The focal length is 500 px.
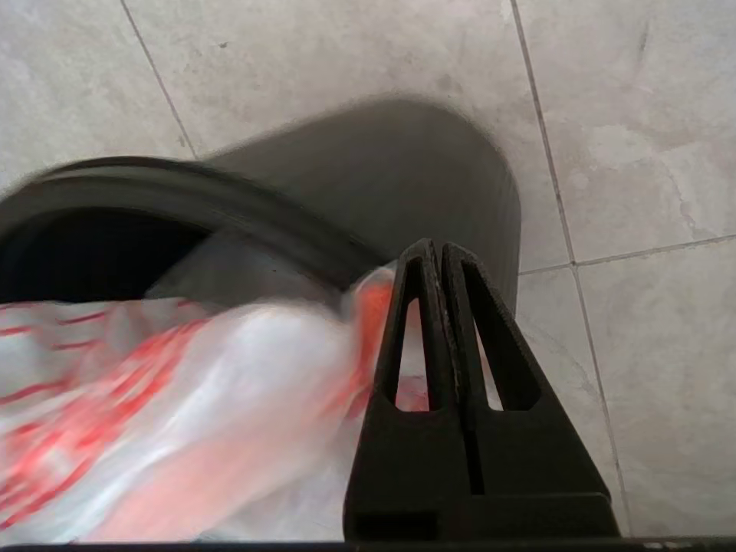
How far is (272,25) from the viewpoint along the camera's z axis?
0.372 meters

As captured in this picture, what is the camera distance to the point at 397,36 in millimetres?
348

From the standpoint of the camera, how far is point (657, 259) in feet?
1.170

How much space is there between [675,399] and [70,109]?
59.8cm

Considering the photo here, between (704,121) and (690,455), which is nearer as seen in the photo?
(704,121)

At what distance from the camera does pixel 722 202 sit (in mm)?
325

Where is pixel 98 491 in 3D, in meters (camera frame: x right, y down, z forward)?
(-0.060, 0.048, 0.113)

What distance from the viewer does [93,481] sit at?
113mm

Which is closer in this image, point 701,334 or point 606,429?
point 701,334

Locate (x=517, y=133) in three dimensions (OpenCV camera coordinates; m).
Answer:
(0.108, -0.104, 0.351)

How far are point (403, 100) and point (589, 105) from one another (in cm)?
13.3

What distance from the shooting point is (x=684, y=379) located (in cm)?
39.5

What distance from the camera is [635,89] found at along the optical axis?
31.0 cm

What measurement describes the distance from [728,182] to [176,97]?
42.8cm

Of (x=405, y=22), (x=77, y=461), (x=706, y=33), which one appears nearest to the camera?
(x=77, y=461)

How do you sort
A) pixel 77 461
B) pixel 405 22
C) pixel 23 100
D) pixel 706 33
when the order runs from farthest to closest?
pixel 23 100
pixel 405 22
pixel 706 33
pixel 77 461

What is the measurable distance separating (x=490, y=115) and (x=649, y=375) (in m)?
0.257

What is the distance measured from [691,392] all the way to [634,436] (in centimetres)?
6.8

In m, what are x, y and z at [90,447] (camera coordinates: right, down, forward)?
(-0.063, 0.039, 0.117)

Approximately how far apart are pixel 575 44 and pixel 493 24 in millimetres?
55

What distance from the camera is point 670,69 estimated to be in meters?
0.299

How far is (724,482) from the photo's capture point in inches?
16.74

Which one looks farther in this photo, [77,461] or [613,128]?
[613,128]
